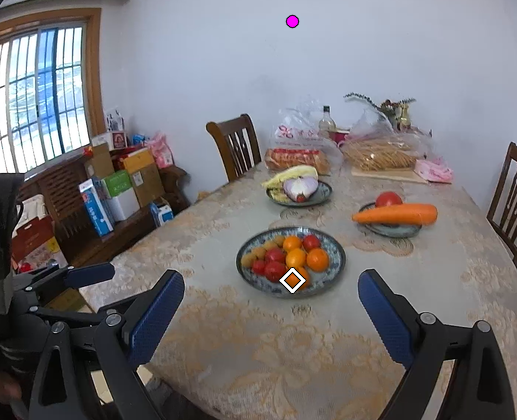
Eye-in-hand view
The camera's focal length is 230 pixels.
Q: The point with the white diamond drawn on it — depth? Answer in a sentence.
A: The camera sees the point with the white diamond drawn on it at a depth of 0.296 m.
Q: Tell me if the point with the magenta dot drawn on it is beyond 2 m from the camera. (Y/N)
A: N.
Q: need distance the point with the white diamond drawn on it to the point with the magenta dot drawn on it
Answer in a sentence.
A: The actual distance between the point with the white diamond drawn on it and the point with the magenta dot drawn on it is close to 1.416 m.
